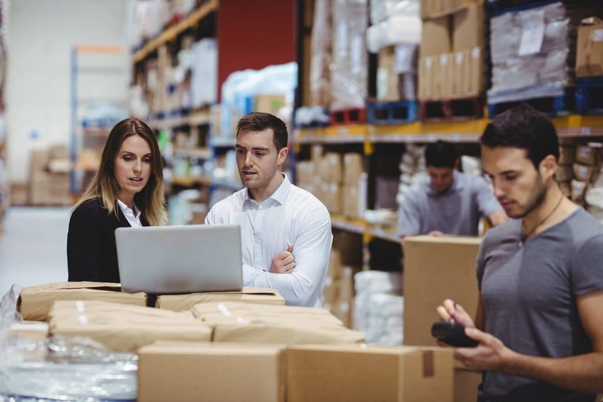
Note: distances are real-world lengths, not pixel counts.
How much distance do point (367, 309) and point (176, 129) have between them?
9.16 m

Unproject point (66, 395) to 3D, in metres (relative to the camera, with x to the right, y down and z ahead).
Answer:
(-0.59, 0.48, 2.00)

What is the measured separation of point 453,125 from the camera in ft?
17.8

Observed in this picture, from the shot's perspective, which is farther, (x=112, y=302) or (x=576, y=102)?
(x=576, y=102)

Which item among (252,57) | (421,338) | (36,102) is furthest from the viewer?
(36,102)

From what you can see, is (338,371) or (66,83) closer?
(338,371)

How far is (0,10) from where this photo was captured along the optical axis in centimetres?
1281

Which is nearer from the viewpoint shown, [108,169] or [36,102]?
[108,169]

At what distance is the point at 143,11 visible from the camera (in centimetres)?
1692

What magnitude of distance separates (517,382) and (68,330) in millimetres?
1346

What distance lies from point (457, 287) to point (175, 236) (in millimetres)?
2665

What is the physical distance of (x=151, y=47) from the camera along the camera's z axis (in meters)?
15.8

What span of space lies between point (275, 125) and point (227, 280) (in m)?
1.24

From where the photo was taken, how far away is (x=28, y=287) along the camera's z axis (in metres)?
2.59

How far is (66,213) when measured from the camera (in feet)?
65.1

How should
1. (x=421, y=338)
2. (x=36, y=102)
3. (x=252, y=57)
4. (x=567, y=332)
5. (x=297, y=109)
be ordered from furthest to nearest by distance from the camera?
(x=36, y=102) → (x=252, y=57) → (x=297, y=109) → (x=421, y=338) → (x=567, y=332)

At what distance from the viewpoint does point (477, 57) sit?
16.9ft

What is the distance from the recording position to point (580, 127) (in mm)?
4156

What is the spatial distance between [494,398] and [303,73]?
20.2 ft

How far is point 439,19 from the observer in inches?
222

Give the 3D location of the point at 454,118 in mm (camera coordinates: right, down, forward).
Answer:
(1030, -554, 5406)

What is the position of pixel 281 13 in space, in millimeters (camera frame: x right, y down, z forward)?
(-274, -2523, 10820)

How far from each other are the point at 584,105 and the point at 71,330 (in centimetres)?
309
